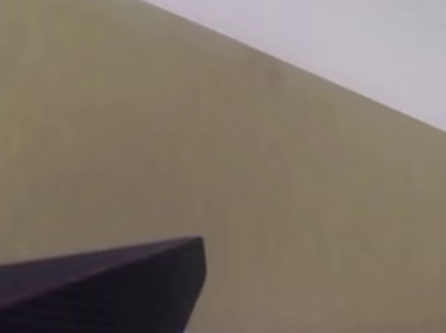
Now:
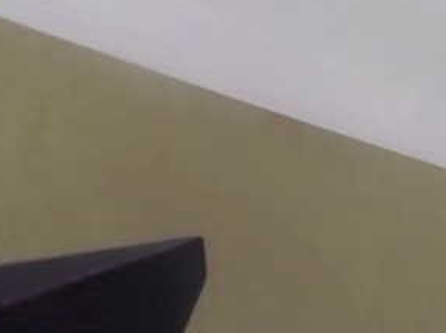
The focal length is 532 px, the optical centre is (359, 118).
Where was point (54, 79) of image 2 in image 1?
[34, 4]
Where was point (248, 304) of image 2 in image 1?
[220, 244]
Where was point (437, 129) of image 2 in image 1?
[416, 89]
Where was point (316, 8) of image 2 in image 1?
out of view
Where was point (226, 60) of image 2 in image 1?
[207, 5]
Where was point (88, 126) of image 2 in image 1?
[66, 53]
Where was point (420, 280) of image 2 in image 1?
[395, 233]
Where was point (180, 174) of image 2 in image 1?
[156, 106]
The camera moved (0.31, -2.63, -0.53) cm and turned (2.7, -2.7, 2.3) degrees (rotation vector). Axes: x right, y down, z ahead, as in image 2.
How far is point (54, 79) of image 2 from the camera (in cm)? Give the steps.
In image 1: (34, 4)
Lens distortion: too large to triangulate
Depth by eye ≈ 32.0 cm
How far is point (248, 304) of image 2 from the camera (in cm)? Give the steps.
In image 1: (220, 244)
Lens distortion: too large to triangulate
Depth by eye ≈ 36.4 cm
